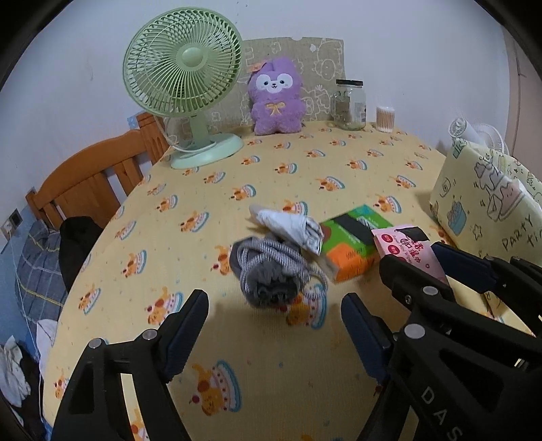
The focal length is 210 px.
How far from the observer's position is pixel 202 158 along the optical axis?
376 mm

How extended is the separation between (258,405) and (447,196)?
24.9cm

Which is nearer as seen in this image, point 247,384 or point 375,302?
point 247,384

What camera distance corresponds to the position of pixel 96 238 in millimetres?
532

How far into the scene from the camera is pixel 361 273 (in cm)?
15.6

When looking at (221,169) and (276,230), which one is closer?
(276,230)

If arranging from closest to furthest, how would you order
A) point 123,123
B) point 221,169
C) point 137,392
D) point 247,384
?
1. point 137,392
2. point 247,384
3. point 221,169
4. point 123,123

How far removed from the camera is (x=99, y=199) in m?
0.590

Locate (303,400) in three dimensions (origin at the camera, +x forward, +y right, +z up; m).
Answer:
(0.096, 0.018, -0.097)

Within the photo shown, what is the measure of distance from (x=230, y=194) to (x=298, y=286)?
0.185 m

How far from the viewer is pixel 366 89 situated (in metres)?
0.477

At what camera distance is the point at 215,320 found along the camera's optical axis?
144 millimetres

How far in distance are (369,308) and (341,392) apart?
0.211 feet

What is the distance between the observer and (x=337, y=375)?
0.105 metres

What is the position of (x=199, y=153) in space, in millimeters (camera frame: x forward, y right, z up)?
(377, -150, 168)

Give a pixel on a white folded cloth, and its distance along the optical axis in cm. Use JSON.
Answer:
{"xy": [291, 227], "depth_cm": 13.8}

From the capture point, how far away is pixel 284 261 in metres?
0.123

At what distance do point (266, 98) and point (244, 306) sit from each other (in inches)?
18.36
